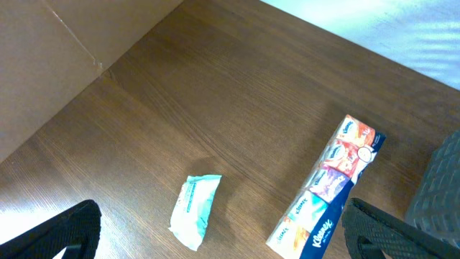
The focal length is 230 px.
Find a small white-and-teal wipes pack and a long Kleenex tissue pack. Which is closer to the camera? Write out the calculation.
Small white-and-teal wipes pack: pixel (192, 208), depth ~ 38.8 cm
Long Kleenex tissue pack: pixel (299, 238), depth ~ 34.7 cm
Depths: 34.7 < 38.8
Closer: long Kleenex tissue pack
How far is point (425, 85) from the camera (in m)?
0.50
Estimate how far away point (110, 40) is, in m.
0.55
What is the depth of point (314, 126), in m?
0.48
